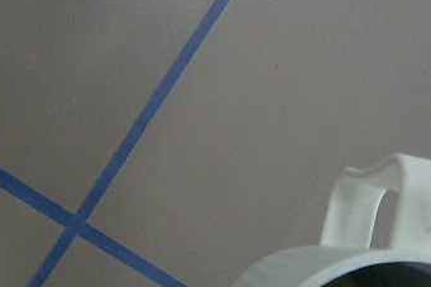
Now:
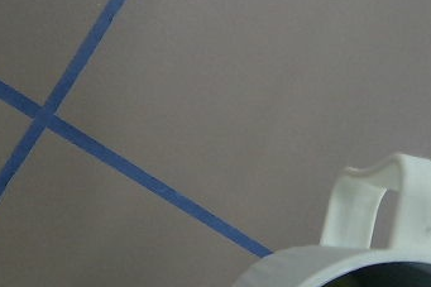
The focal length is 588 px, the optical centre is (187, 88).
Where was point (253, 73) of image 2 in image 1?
[277, 175]
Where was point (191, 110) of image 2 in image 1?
[216, 213]
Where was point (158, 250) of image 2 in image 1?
out of view
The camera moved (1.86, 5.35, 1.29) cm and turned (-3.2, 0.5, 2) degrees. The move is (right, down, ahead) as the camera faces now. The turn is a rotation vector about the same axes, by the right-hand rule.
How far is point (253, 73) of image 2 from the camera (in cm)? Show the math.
Same point in image 1: (277, 175)
Lens distortion: small
Without the rotation = (277, 175) rotated by (3.2, -0.5, -2) degrees = (274, 139)
Shift in y = 139 - 73 = 66 px
Pixels from centre = 139 - 88 = 51 px
Depth = (focal length * move down - pixels from centre * move ahead) / shift = (588 * 5.35 - 51 * 1.29) / 66 = (3145.8 - 65.79) / 66 = 3080.01 / 66 = 46.7 cm
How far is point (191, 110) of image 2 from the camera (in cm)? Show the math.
Same point in image 1: (216, 213)
Lens distortion: small
Without the rotation = (216, 213) rotated by (3.2, -0.5, -2) degrees = (214, 178)
Shift in y = 178 - 110 = 68 px
Pixels from centre = 178 - 88 = 90 px
Depth = (focal length * move down - pixels from centre * move ahead) / shift = (588 * 5.35 - 90 * 1.29) / 68 = (3145.8 - 116.1) / 68 = 3029.7 / 68 = 44.6 cm
